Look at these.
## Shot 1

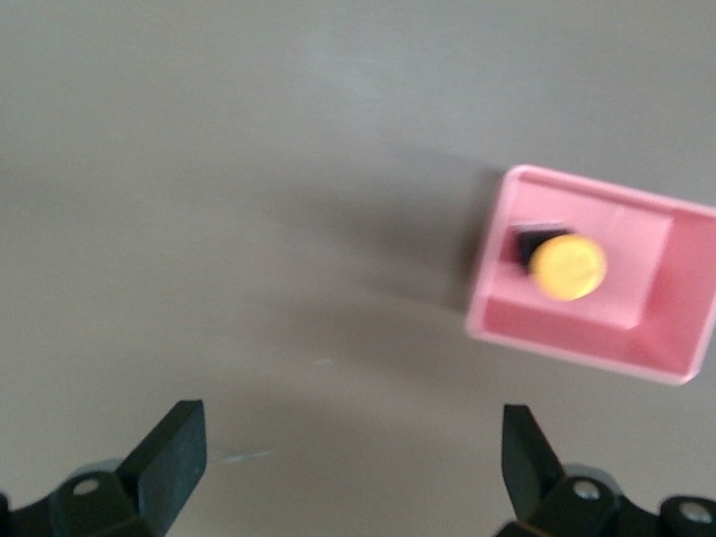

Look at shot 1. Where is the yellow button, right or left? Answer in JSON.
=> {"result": "right"}
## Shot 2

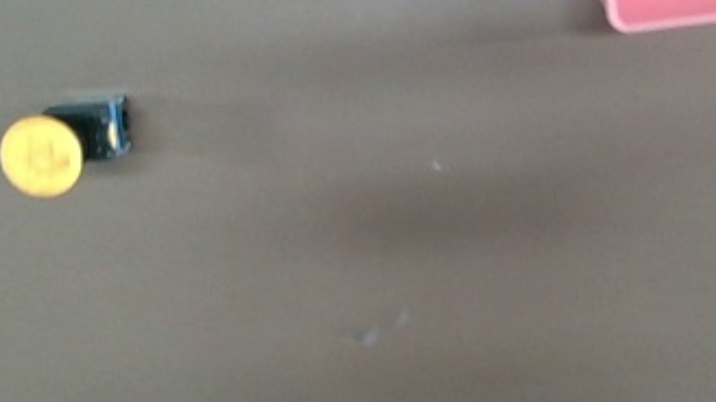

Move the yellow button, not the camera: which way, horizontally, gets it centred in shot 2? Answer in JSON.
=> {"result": "right"}
